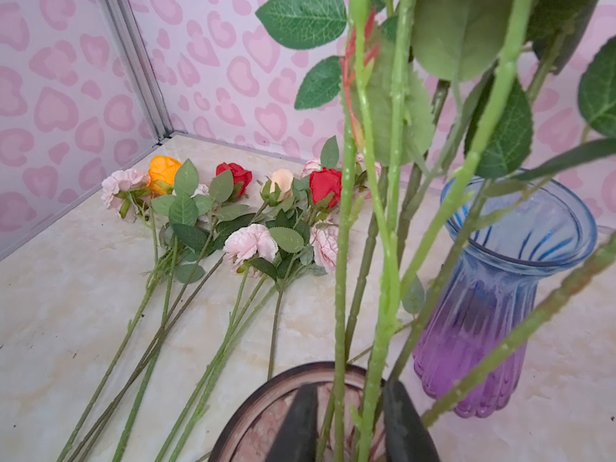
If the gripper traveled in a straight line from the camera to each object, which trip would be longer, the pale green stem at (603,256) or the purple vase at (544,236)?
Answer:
the purple vase
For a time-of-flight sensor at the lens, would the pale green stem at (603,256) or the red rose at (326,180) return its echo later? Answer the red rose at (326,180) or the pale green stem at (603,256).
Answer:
the red rose
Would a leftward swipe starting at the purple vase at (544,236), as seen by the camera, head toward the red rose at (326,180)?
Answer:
yes
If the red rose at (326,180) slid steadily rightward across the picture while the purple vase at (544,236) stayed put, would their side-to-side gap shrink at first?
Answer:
yes
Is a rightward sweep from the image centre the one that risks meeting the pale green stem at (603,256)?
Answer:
yes
